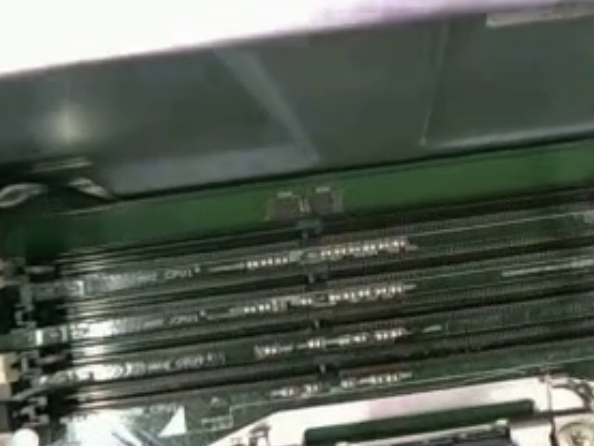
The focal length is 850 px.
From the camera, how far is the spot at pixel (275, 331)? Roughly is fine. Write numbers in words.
eight inches
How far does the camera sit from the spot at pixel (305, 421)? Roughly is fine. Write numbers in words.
eight inches
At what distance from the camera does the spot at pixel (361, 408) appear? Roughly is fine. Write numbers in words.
eight inches
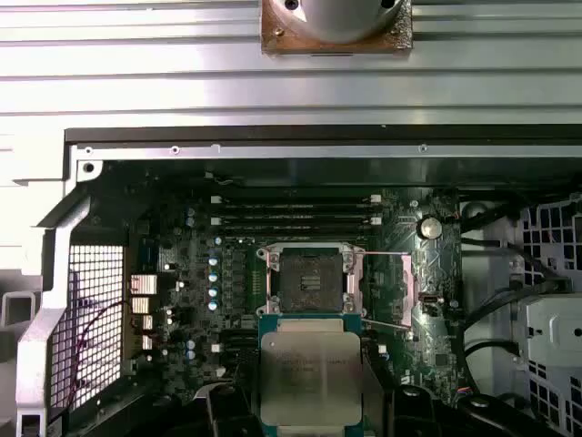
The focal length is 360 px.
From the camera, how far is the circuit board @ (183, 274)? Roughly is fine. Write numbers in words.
fourteen inches
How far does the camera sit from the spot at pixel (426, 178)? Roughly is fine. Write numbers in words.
twelve inches
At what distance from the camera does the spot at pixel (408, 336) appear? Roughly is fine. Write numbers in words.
thirteen inches
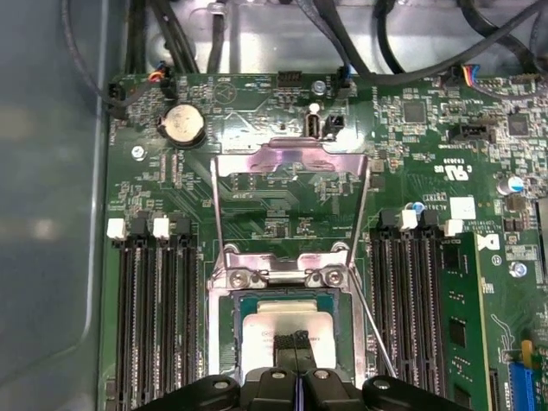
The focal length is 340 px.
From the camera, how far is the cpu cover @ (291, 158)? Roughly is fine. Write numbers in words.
five inches
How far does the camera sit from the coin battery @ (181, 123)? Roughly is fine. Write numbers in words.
seven inches
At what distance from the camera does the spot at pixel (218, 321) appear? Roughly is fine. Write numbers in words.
six inches
